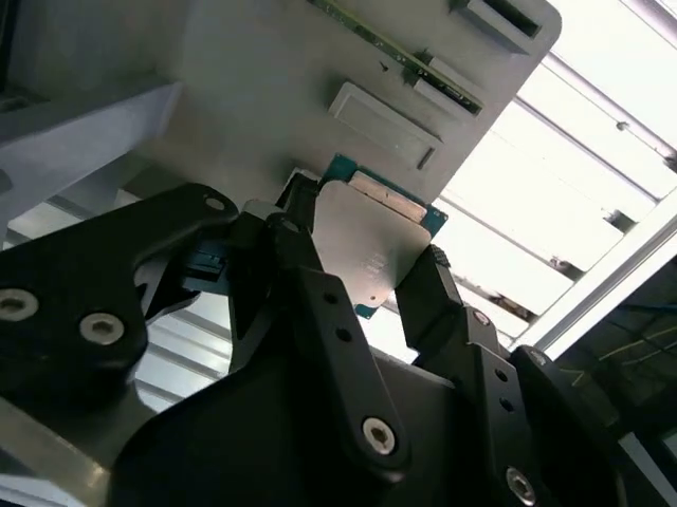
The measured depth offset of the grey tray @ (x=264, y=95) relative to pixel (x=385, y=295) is 44 millimetres.
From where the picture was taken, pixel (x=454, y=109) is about 183 millimetres away.
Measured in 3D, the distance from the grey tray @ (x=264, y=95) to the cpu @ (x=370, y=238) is 102 millimetres.
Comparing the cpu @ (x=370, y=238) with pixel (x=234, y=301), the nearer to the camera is pixel (x=234, y=301).
